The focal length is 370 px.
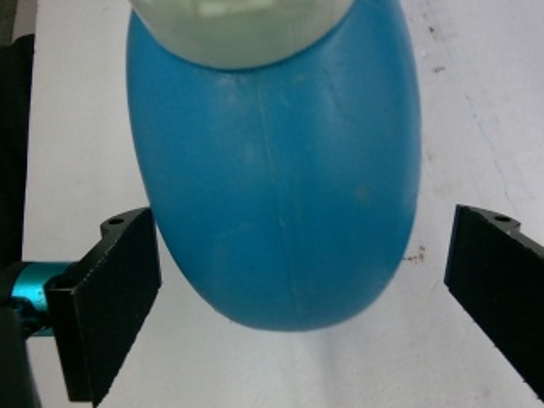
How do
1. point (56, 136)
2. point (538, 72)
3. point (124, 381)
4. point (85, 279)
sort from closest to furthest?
point (85, 279), point (124, 381), point (538, 72), point (56, 136)

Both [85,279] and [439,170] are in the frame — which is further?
[439,170]

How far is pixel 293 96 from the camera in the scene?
72 mm

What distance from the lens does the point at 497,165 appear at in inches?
8.54

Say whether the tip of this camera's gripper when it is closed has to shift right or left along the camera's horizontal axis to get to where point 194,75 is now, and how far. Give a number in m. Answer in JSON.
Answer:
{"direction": "left", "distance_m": 0.022}

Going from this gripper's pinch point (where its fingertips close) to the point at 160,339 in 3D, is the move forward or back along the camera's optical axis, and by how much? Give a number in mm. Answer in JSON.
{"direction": "forward", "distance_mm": 97}

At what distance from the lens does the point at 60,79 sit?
275mm

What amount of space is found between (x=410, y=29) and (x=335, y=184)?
0.222 metres

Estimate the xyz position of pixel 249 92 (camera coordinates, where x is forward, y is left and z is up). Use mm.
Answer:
(72, 5, 22)

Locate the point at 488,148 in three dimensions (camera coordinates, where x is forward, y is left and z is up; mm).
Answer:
(221, -128, 33)

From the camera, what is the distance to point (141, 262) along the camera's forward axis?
0.093 m

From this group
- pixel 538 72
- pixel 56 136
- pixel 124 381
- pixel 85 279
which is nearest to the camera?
pixel 85 279

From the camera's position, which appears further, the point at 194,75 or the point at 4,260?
the point at 4,260

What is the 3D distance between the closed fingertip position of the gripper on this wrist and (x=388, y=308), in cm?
11.6

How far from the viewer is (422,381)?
0.189m

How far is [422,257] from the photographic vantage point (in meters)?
0.207

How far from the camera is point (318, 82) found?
0.236 ft

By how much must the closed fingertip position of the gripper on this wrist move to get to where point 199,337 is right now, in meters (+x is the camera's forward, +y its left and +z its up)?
(0.095, 0.047, -0.069)

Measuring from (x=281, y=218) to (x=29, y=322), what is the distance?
5.2 cm

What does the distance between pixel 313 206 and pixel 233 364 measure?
0.152 m

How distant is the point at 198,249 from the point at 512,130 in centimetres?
21.7

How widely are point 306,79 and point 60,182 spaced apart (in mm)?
233

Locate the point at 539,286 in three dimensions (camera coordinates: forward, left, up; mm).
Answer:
(73, -53, -16)

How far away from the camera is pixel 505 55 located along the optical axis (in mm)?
238

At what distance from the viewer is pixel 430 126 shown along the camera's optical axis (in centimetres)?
22.9

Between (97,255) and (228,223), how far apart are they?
0.028 meters
